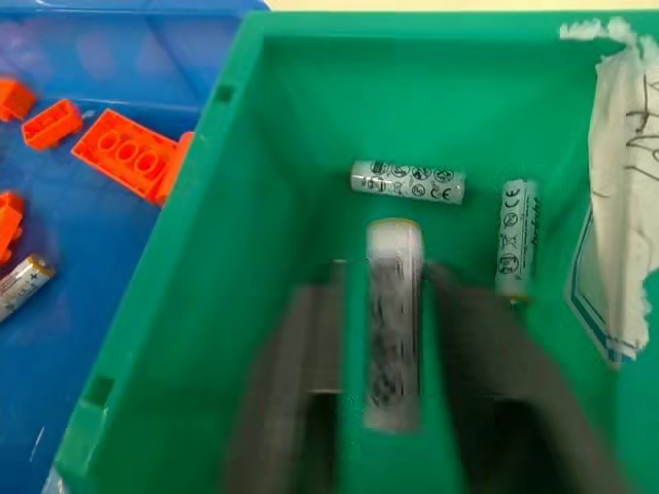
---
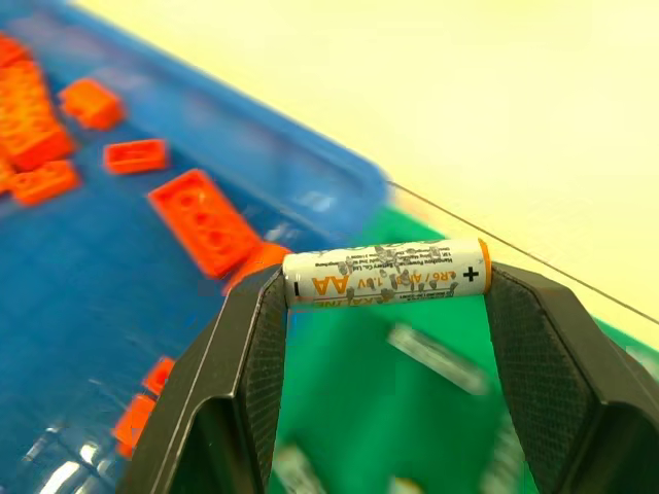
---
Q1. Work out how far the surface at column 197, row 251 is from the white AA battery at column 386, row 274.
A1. 13.0 cm

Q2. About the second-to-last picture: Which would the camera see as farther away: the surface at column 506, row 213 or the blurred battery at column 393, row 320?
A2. the surface at column 506, row 213

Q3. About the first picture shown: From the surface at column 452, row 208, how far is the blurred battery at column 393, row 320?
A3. 10.1 cm

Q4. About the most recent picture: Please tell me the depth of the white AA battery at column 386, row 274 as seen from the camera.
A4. 9.3 cm

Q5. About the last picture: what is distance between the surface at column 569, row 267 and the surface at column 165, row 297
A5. 21.5 cm

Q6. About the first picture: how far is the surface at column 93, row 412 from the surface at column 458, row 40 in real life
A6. 13.4 cm

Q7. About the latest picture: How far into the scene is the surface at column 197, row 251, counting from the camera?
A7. 19.9 cm

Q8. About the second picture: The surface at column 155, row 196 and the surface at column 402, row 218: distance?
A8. 12.6 cm

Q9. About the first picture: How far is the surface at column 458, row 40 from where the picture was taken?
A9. 11.3 cm

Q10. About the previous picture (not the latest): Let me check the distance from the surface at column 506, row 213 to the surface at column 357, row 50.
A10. 9.0 cm

